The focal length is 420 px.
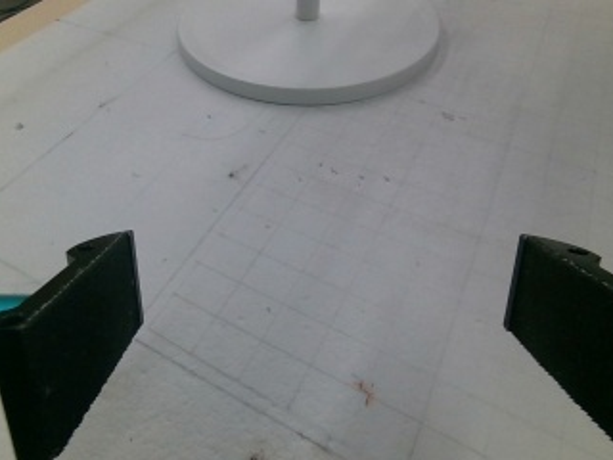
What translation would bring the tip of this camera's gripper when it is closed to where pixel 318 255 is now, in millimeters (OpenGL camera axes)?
(3, -6, -98)

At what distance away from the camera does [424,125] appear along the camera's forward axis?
10.87 inches

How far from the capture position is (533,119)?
0.282m

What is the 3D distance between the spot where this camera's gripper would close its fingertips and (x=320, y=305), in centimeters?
8.6

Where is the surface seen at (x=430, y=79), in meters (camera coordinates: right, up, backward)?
(0.089, 0.109, -0.307)

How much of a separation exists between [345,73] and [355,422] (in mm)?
223

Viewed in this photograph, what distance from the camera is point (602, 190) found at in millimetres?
244

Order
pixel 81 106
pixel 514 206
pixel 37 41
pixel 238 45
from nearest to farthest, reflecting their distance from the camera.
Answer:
pixel 514 206
pixel 81 106
pixel 238 45
pixel 37 41

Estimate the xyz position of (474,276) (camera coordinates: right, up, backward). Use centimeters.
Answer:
(8.1, -2.3, -20.6)

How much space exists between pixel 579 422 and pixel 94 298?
18.3 centimetres

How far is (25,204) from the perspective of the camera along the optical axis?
0.748 ft

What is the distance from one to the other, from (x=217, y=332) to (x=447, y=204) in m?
0.141

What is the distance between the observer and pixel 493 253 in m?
0.215

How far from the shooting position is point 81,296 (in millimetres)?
71

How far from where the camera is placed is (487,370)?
178 mm

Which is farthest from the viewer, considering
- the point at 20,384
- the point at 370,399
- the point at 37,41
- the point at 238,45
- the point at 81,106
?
the point at 37,41

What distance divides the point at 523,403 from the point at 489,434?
0.067 ft

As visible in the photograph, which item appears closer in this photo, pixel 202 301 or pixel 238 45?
pixel 202 301

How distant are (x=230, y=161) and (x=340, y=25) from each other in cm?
16.1

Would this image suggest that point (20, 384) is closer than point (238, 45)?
Yes

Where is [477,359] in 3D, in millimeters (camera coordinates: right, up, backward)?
(73, -55, -181)

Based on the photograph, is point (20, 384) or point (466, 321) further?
point (466, 321)

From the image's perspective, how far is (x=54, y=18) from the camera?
0.361 meters

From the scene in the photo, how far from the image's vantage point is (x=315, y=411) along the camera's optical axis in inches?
6.54

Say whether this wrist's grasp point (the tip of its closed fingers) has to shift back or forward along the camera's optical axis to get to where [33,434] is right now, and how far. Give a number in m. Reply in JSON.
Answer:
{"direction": "back", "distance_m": 0.053}

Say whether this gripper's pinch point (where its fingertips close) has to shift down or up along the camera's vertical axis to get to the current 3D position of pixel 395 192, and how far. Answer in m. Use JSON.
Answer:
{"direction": "up", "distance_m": 0.029}

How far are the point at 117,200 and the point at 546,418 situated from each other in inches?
9.07
